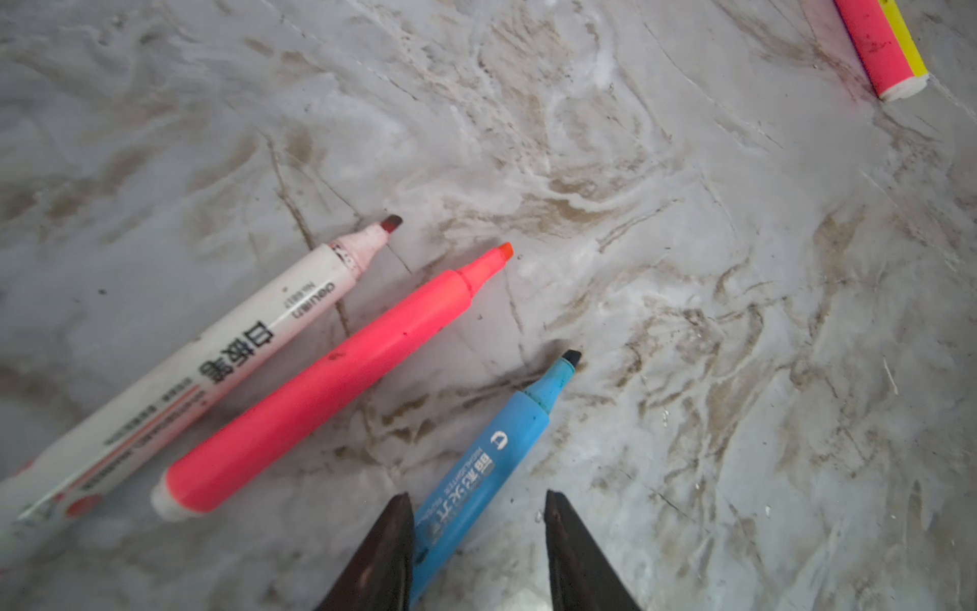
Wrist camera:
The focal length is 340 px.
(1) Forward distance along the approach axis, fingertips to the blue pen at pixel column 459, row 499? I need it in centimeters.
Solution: 0.5
